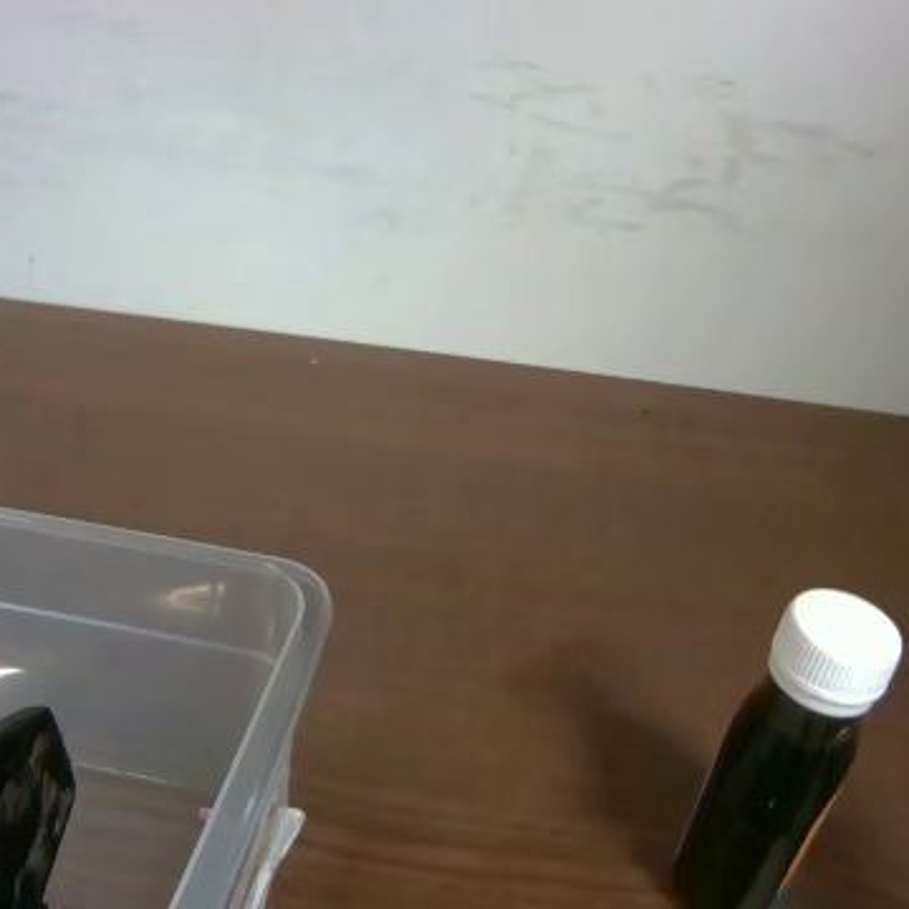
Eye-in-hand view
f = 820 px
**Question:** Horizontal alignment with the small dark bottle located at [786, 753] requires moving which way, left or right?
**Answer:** Right

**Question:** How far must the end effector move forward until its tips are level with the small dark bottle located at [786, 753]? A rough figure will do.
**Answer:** 0.09 m

